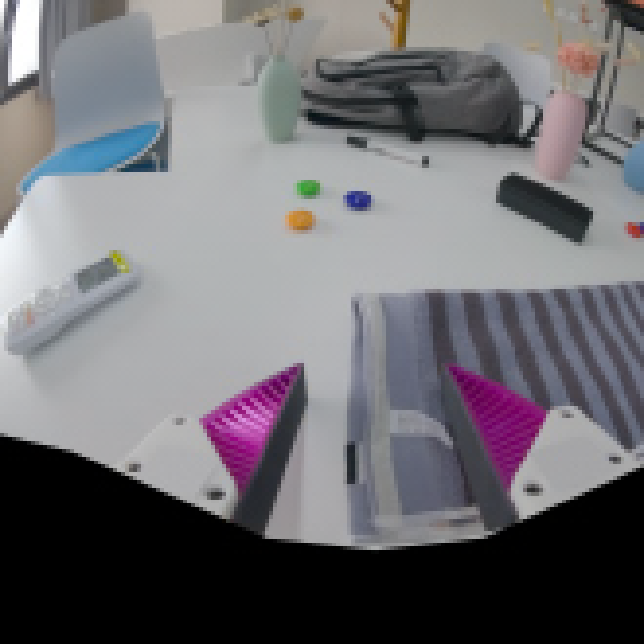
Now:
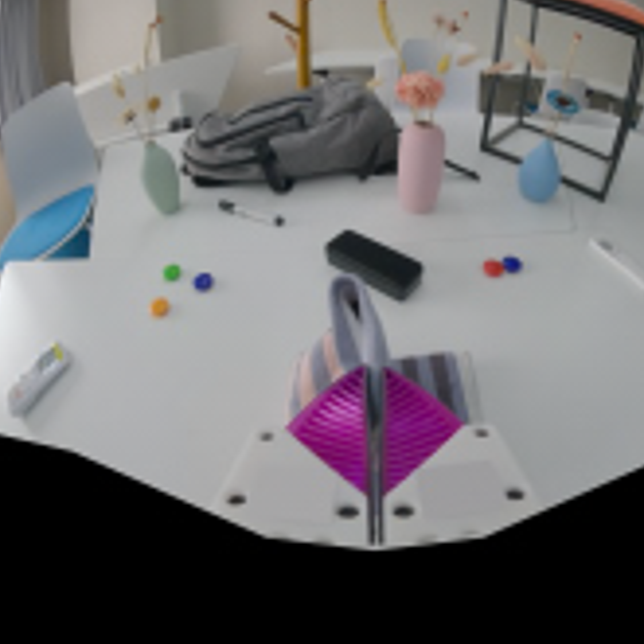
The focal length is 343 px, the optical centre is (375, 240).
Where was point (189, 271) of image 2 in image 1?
[332, 189]
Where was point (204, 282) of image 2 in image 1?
[358, 201]
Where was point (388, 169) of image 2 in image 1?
[514, 140]
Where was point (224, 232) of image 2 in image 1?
[361, 162]
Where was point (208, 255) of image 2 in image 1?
[354, 178]
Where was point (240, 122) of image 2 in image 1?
[369, 65]
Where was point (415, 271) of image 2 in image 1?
[587, 216]
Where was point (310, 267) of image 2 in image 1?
[476, 205]
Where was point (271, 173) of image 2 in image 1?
[408, 117]
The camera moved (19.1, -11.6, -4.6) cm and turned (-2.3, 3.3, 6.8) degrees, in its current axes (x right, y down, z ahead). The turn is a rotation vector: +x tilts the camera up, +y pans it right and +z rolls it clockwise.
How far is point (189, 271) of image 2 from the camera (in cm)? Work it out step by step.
In image 1: (332, 189)
Lens distortion: too large to triangulate
Estimated depth ≈ 45.7 cm
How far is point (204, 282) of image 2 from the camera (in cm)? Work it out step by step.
In image 1: (358, 201)
Lens distortion: too large to triangulate
Estimated depth ≈ 42.7 cm
